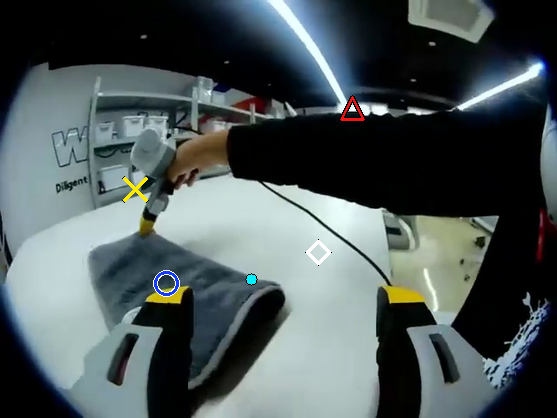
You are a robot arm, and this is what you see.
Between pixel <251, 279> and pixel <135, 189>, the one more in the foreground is pixel <251, 279>.
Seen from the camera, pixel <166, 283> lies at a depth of 18.5 cm.
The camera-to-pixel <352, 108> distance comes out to 520.5 cm.
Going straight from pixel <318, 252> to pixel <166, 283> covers 24.8 cm.
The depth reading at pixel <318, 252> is 31.7 cm.
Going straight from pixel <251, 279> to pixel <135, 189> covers 243.0 cm.
